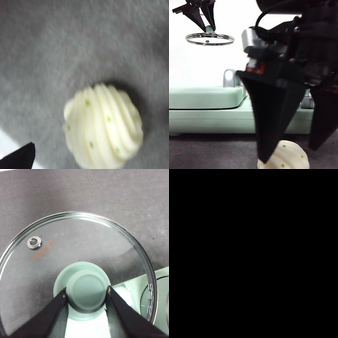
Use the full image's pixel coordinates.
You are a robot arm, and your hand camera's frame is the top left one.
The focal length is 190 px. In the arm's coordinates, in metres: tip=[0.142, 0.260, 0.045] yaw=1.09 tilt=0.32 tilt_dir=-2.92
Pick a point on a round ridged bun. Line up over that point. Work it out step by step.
Round ridged bun: at (103, 129)
Spot straight below the gripper: (104, 148)
Offset right in the image ~ 0.000 m
Offset up in the image ~ 0.015 m
Image right, in the arm's axes = (cos(yaw), sin(yaw)) = (cos(1.09), sin(1.09)) = (0.462, 0.887)
Image up, in the arm's axes = (-sin(yaw), cos(yaw)) = (-0.887, 0.462)
Move = offset right * image right + offset up * image up = 0.000 * (0.462, 0.887) + 0.015 * (-0.887, 0.462) = (-0.013, 0.007) m
Target = tip + move = (0.142, 0.260) + (-0.013, 0.007) = (0.129, 0.267) m
Length of the move = sqrt((-0.013)**2 + 0.007**2) = 0.015 m
Lined up before moving (within 0.02 m)? 0.015 < 0.02, so yes
